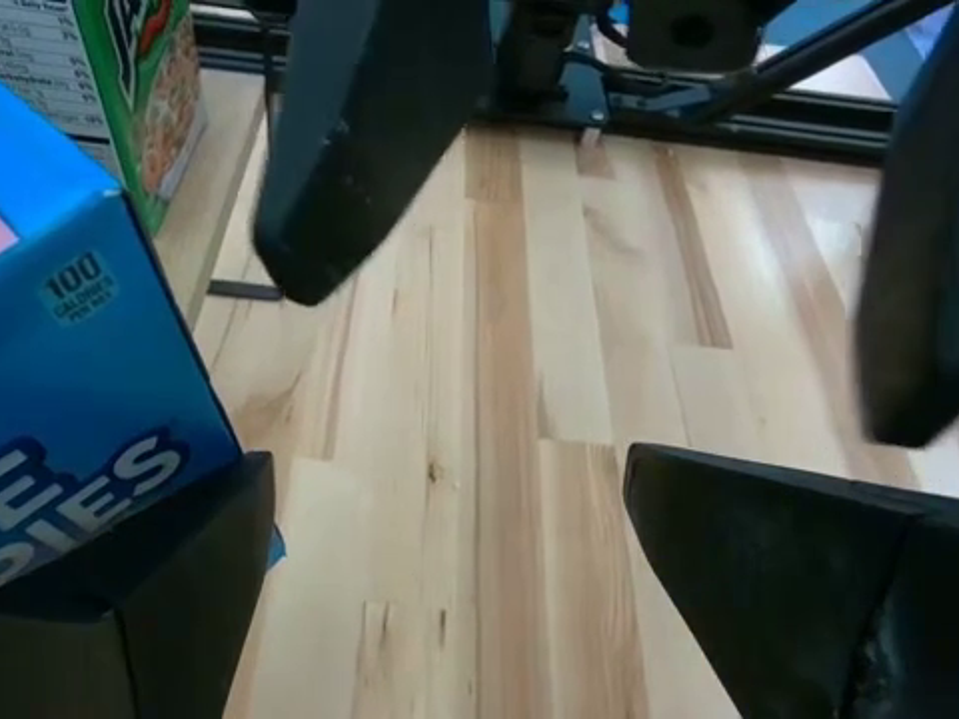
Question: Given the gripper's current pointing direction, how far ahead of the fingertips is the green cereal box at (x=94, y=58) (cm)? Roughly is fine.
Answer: 9 cm

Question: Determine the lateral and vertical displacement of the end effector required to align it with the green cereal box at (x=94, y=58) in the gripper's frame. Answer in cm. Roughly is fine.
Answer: left by 9 cm, up by 7 cm

